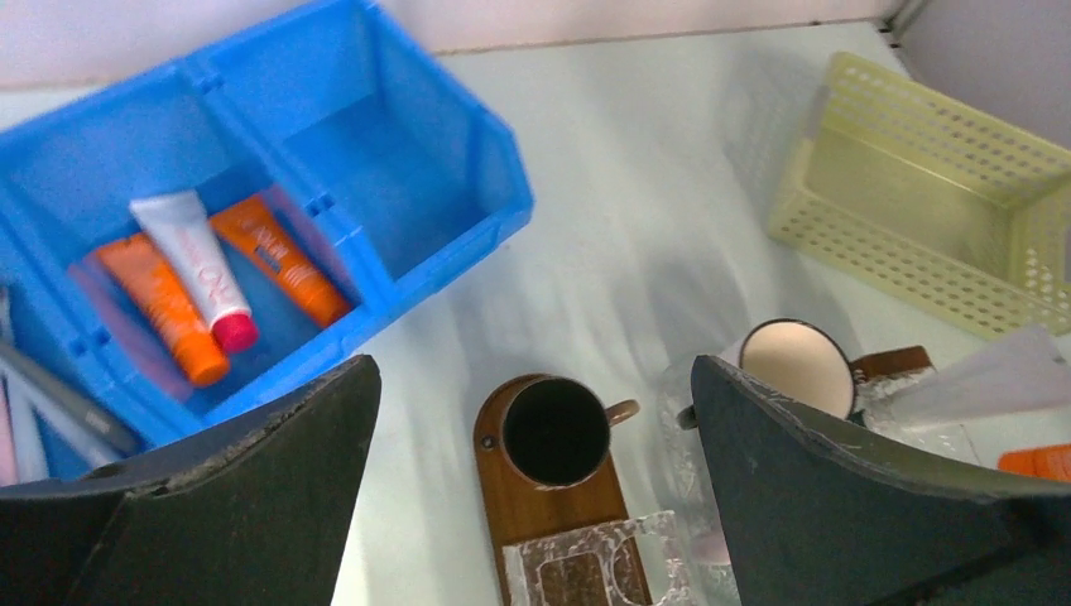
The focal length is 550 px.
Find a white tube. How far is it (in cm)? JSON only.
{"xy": [172, 217], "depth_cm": 45.1}
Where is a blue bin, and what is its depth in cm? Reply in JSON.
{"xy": [310, 114], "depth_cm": 52.3}
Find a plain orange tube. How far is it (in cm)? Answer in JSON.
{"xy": [135, 264], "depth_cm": 43.1}
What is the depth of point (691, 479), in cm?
44.0
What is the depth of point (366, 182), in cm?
51.4
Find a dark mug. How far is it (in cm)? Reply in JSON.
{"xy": [560, 422], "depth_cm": 36.0}
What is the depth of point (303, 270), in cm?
43.4
